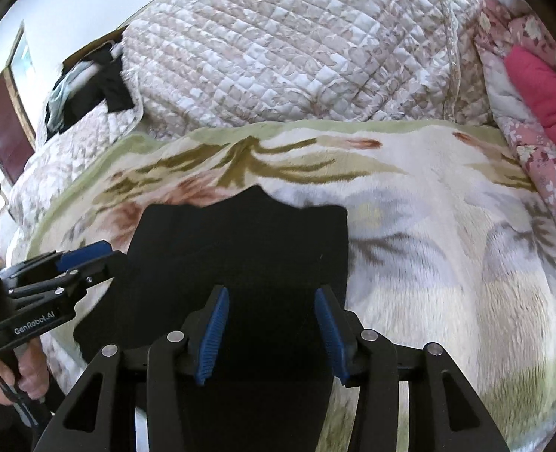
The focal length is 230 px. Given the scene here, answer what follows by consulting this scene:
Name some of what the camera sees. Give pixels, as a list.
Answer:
- dark red door (2, 129)
- pants (241, 245)

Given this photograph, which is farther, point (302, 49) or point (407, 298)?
point (302, 49)

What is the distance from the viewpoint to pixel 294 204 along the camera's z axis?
0.247m

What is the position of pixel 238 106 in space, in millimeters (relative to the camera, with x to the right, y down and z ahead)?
(-84, -264, 453)

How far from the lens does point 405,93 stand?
1.128 ft

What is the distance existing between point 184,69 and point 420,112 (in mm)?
541

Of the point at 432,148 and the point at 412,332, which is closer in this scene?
the point at 412,332

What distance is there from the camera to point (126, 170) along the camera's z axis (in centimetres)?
41.1

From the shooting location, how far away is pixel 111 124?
1.514 ft

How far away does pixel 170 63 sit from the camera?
0.432m

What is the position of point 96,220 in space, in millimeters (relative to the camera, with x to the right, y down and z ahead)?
(-304, -12, 299)

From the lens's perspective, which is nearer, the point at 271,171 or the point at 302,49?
the point at 271,171

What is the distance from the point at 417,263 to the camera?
0.155 meters

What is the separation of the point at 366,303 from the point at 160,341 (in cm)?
13.1

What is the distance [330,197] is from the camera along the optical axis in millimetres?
241

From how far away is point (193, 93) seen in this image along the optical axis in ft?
1.526

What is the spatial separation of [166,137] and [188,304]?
584 mm

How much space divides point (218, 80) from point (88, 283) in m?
0.486
